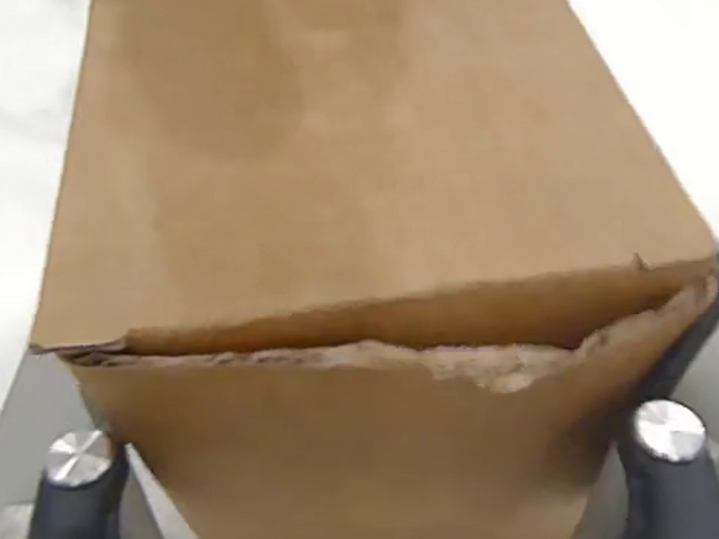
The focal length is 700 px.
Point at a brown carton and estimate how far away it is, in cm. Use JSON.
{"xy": [373, 256], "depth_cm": 8.3}
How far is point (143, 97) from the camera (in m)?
0.103
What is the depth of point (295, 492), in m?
0.107
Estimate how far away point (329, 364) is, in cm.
7.8
